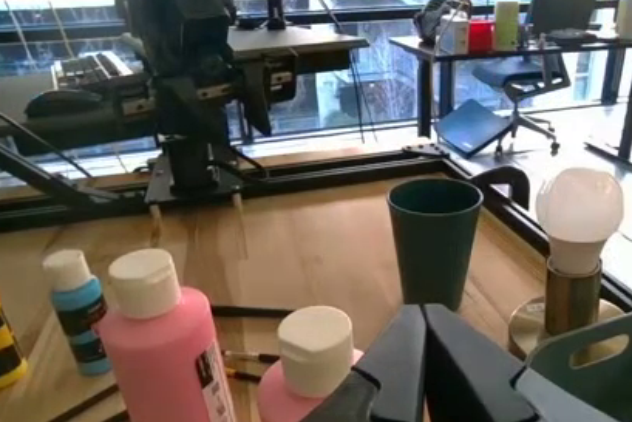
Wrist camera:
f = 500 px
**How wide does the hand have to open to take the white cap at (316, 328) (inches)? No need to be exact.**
1in

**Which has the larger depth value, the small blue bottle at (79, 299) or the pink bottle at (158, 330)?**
The more distant is the small blue bottle.

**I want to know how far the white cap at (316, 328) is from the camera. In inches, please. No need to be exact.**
Depth: 7in.

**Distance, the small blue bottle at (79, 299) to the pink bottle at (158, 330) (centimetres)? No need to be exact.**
My estimate is 19cm.

